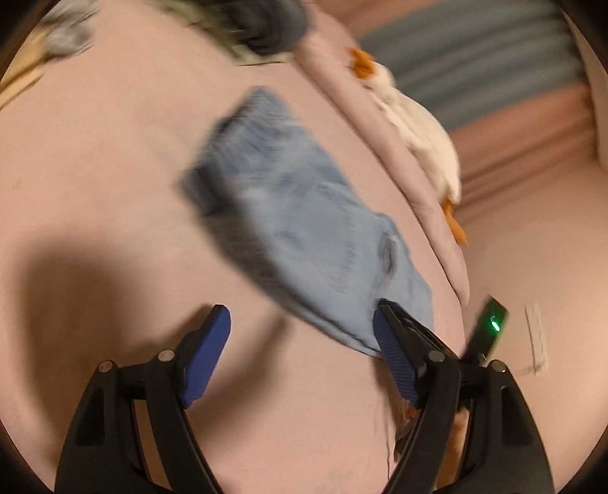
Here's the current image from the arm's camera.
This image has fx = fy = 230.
Camera distance of point (236, 222) (cm)? Reply in plain English.
Answer:
Its depth is about 13.3 centimetres.
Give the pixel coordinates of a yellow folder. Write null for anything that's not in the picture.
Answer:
null
Quick one: depth of point (406, 373) (cm)? Reply in plain English.
Answer:
I'd estimate 7.1 centimetres.
